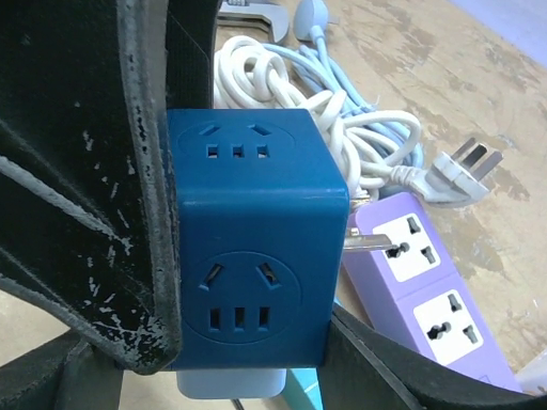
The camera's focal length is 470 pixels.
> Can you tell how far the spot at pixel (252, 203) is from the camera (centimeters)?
Its depth is about 10.1 cm.
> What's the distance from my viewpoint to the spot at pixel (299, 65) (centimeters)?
It's about 39.1 cm away.
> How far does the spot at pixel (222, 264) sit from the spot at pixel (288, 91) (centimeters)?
Best guess: 20.2 cm.
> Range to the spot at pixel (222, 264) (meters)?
I'd estimate 0.106 m.
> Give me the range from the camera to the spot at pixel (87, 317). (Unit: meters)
Looks like 0.086 m.
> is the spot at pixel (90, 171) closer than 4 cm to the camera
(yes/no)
no
